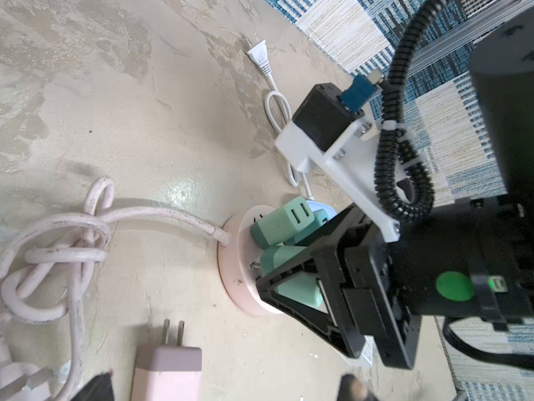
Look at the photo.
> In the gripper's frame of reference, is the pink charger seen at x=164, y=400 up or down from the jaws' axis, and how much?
Down: 9.9 centimetres.
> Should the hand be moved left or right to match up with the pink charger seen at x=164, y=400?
Left.
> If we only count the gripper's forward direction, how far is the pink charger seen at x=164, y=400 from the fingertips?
Approximately 4.4 centimetres.
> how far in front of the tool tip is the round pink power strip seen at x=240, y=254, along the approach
Approximately 14.4 centimetres.
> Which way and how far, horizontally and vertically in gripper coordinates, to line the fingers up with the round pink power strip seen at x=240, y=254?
Right: 1.5 centimetres, then down: 7.0 centimetres.
